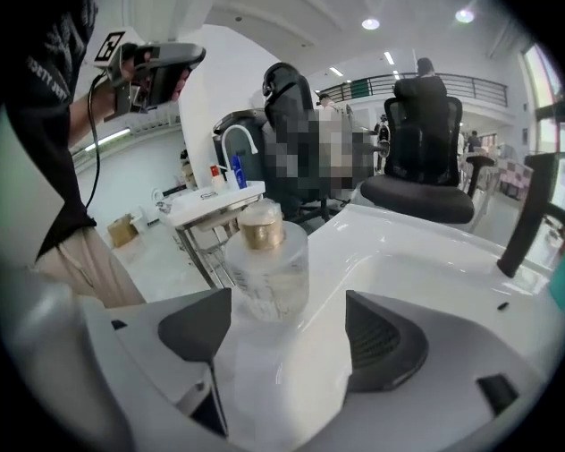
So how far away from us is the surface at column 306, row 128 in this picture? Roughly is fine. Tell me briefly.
Somewhere near 24 inches.
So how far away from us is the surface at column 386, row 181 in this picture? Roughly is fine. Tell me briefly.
Somewhere near 24 inches.
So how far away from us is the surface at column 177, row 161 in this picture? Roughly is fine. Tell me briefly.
Somewhere near 130 inches.
